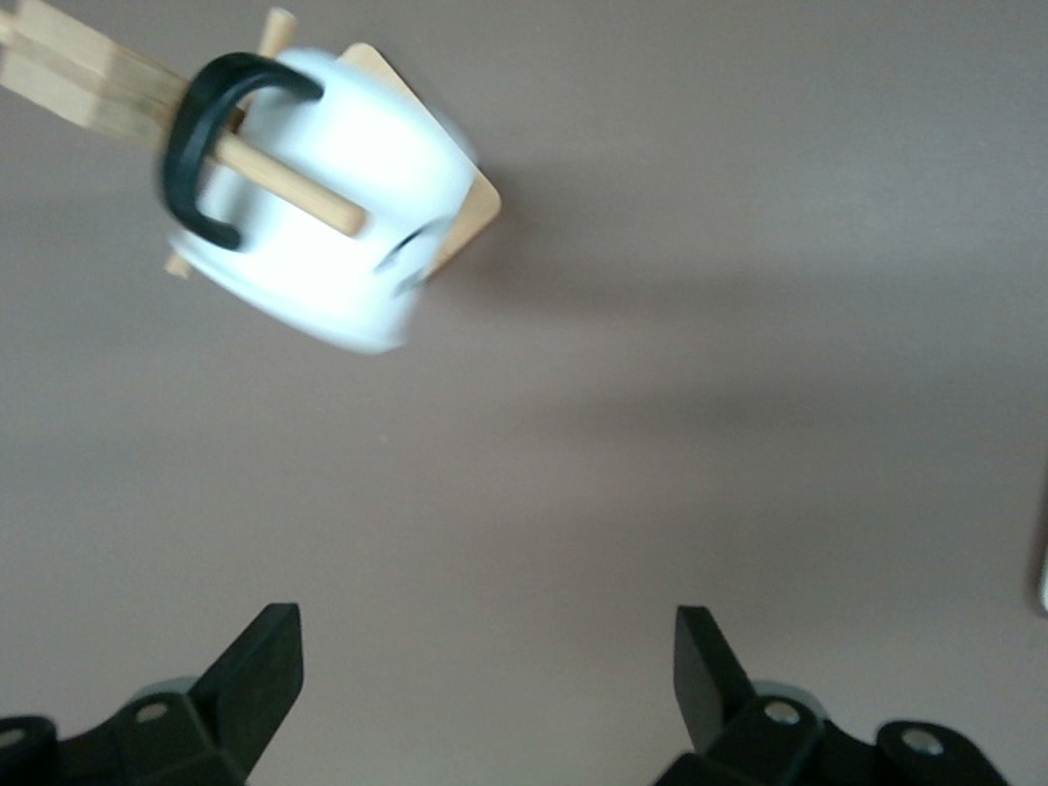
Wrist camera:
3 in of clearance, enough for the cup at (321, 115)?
Nope
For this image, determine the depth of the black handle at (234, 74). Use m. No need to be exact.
0.19 m
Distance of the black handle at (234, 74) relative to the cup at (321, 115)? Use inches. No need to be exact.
1 in
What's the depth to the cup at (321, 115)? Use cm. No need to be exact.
21 cm
